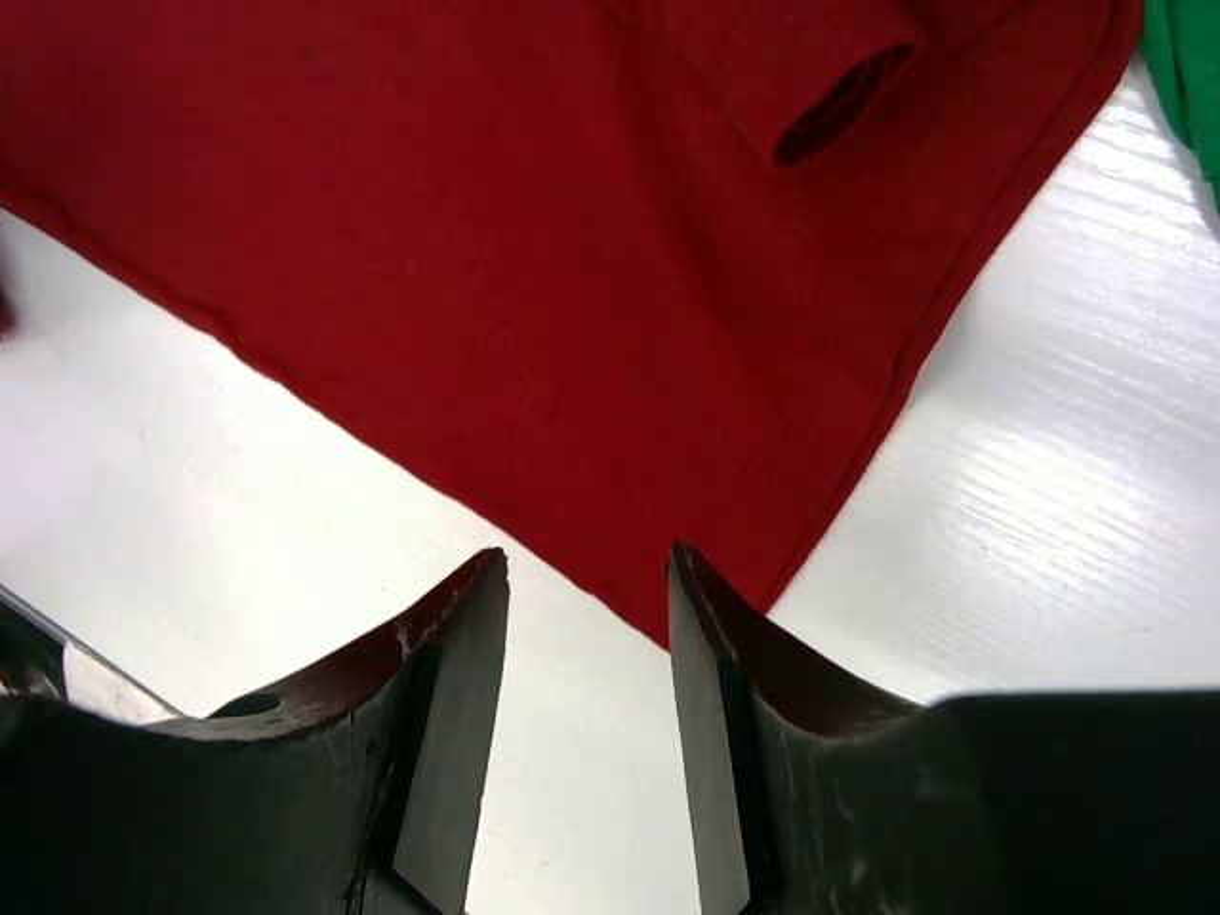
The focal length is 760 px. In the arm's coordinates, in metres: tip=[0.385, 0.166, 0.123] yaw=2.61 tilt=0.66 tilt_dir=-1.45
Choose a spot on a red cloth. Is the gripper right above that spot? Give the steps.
Red cloth: pixel (624, 265)
Spot straight below the gripper: (727, 428)
Gap right in the picture ≈ -0.032 m
Gap up in the picture ≈ 0.047 m
Picture right, in the arm's axes = (cos(yaw), sin(yaw)) = (cos(2.61), sin(2.61)) = (-0.862, 0.507)
Picture up, in the arm's axes = (-sin(yaw), cos(yaw)) = (-0.507, -0.862)
Move = gap right * picture right + gap up * picture up = -0.032 * (-0.862, 0.507) + 0.047 * (-0.507, -0.862) = (0.004, -0.057) m
Goal = tip + move = (0.385, 0.166) + (0.004, -0.057) = (0.389, 0.109) m
Length of the move = sqrt(0.004^2 + (-0.057)^2) = 0.057 m
Lined up (within 0.02 m)? 0.057 >= 0.02, so no
